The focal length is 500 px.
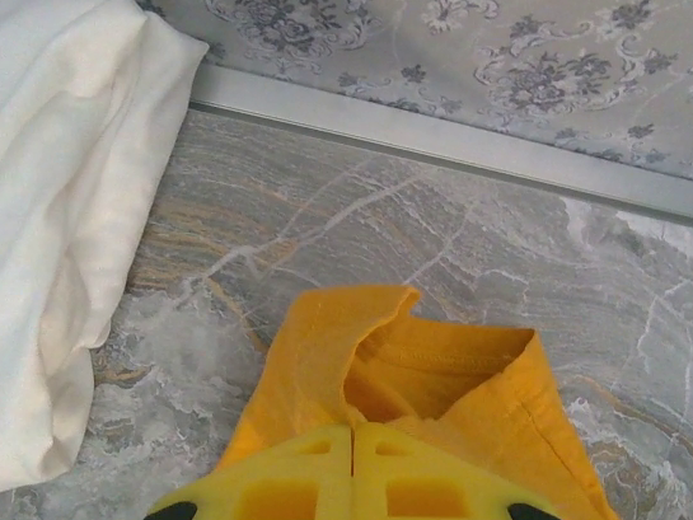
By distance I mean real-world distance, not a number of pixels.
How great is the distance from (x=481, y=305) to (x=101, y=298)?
6.25 inches

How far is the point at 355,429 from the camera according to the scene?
86 mm

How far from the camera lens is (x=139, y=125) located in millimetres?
191

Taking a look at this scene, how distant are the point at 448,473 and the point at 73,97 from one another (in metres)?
0.171

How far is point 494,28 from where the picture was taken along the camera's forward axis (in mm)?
187

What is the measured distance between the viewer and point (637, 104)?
0.718 feet

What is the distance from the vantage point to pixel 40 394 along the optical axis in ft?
0.536

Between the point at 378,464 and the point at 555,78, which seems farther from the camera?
the point at 555,78

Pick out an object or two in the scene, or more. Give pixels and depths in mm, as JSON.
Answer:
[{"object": "folded white t-shirt", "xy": [20, 188], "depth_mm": 161}]

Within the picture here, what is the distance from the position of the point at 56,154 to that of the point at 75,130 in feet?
0.036

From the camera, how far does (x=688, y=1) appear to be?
161 millimetres

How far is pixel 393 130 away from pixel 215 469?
16.5 centimetres

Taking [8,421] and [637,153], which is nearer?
[8,421]

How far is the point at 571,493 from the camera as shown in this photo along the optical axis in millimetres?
200

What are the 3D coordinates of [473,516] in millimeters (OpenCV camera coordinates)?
(16, 31, 60)

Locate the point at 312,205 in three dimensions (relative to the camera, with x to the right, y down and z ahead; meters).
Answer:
(-0.015, -0.024, 0.222)

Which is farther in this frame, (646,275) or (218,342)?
(646,275)

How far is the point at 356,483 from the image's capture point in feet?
0.221
